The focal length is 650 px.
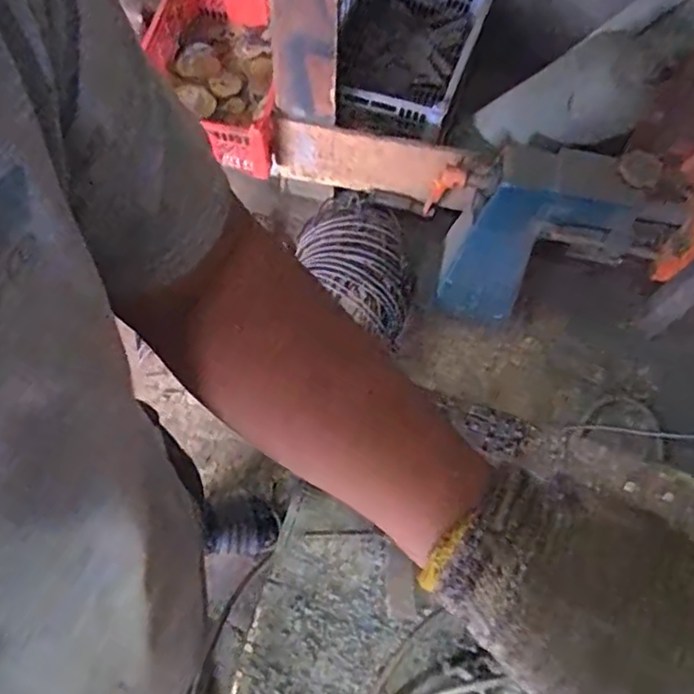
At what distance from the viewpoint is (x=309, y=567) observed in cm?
39.3

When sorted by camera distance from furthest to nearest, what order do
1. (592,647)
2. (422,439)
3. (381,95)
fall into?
(381,95)
(422,439)
(592,647)

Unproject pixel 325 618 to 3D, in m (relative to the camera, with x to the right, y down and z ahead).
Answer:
(-0.013, 0.157, 0.386)

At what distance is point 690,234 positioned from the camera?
1.08m

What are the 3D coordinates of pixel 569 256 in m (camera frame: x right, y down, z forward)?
(0.491, -0.201, 1.460)

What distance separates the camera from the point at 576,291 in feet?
4.96

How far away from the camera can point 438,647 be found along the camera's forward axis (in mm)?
387

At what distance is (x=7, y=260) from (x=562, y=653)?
0.812ft

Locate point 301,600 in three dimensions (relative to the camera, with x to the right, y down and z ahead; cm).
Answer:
(-2.7, 14.8, 38.7)

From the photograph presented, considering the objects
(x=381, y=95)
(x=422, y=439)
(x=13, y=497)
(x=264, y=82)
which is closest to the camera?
(x=13, y=497)

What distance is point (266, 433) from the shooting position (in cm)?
33.8

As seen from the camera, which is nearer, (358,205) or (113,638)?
(113,638)

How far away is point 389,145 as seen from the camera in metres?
1.27

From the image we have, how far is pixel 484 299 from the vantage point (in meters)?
1.34

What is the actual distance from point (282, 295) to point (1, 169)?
160mm

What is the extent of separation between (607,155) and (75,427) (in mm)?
1023

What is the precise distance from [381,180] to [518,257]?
1.090 feet

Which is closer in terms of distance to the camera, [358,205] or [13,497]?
[13,497]

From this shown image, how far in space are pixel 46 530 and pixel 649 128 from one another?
1103 millimetres

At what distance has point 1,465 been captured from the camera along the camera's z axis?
0.21 meters

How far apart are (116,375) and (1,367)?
0.06 metres

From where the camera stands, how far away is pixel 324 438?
32.9 cm

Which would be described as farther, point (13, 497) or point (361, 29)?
point (361, 29)
